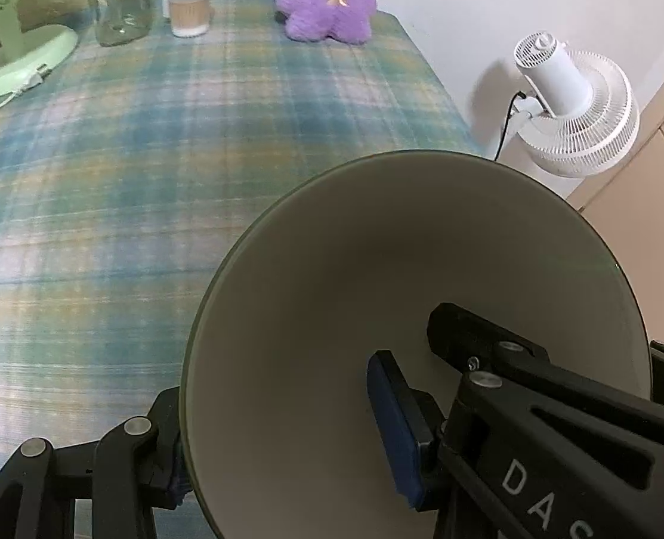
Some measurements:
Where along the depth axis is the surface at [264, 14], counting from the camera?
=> Approximately 17.3in
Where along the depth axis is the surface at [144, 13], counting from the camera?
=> Approximately 13.8in
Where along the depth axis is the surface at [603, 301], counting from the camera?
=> Approximately 3.5in
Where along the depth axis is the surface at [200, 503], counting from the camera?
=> Approximately 2.3in
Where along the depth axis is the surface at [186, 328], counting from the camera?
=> Approximately 9.0in
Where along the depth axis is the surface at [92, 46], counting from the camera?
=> Approximately 13.9in
